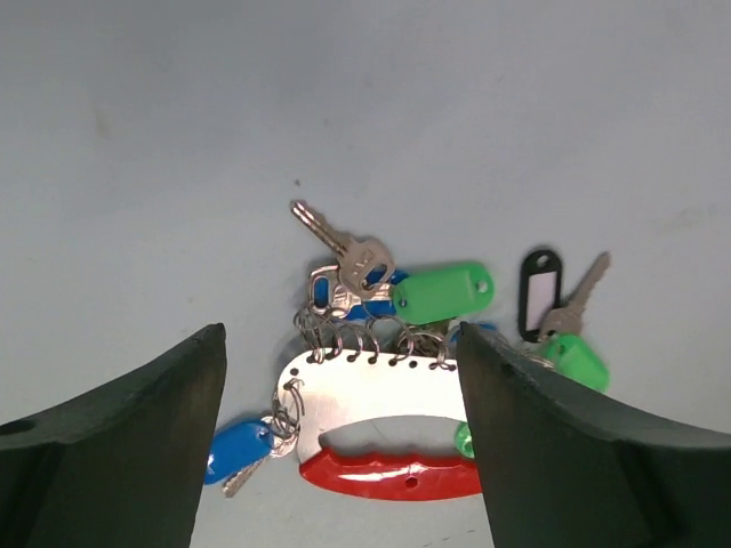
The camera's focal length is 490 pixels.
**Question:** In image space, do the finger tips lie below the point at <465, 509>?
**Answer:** No.

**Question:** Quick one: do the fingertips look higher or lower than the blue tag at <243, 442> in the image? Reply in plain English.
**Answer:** The fingertips are higher in the image.

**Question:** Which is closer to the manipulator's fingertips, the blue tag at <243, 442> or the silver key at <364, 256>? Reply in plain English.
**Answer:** The nearer one: the silver key.

